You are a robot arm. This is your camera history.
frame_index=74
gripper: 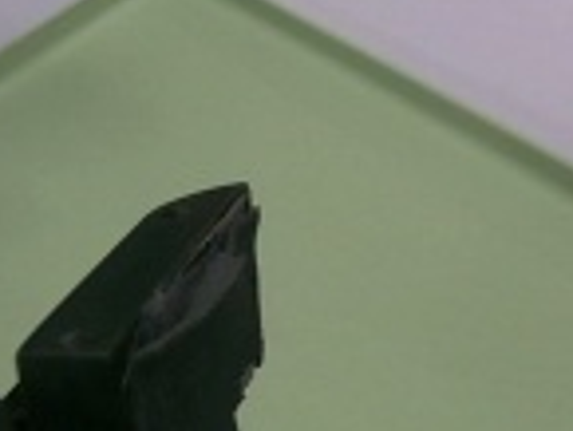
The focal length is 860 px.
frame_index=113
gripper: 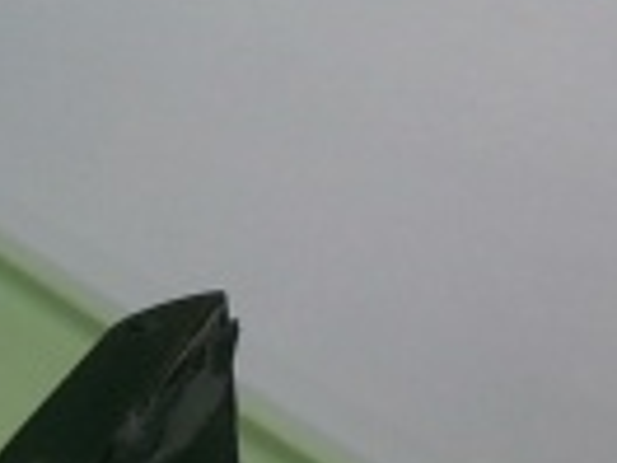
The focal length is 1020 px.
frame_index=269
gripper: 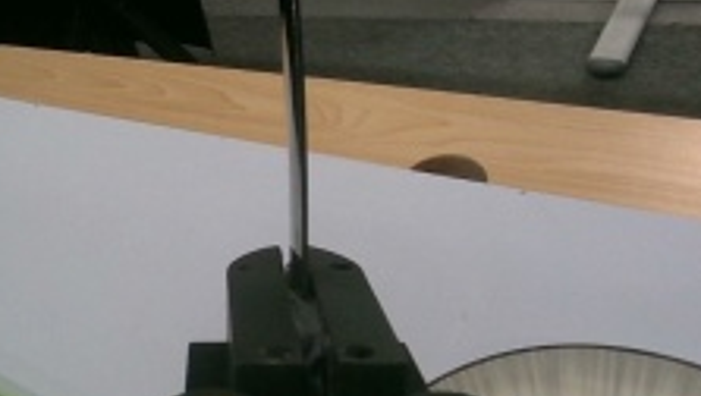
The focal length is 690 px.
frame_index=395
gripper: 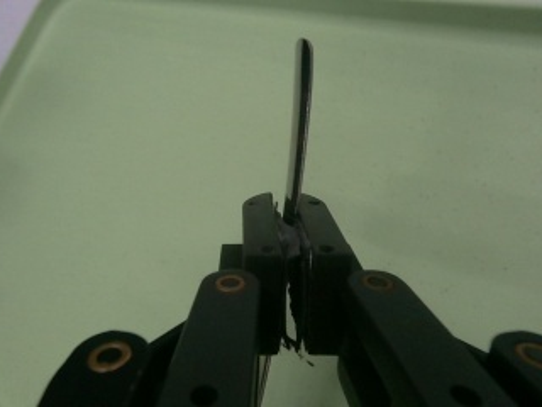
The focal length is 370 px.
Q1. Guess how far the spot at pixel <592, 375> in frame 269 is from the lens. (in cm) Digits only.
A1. 27.4

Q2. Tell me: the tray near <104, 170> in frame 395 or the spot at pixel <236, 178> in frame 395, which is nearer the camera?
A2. spot at pixel <236, 178> in frame 395

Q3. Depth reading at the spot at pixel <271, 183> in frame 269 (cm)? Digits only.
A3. 42.7

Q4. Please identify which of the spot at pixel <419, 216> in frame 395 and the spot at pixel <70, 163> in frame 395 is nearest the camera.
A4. spot at pixel <419, 216> in frame 395

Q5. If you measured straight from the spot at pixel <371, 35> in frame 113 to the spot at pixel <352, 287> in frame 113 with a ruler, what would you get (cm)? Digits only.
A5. 12.9

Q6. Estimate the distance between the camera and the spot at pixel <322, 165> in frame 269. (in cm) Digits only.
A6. 43.1

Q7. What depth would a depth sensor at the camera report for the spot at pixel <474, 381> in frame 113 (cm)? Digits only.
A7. 29.2

